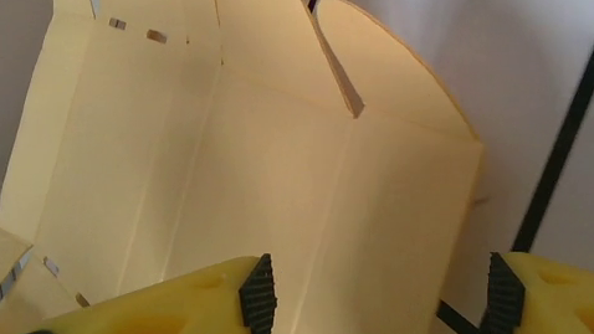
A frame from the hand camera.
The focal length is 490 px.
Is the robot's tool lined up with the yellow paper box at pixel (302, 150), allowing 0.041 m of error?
yep

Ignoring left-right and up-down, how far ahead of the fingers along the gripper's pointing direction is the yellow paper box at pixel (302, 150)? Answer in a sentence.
To be level with the yellow paper box at pixel (302, 150), the gripper must still advance 5.1 cm.

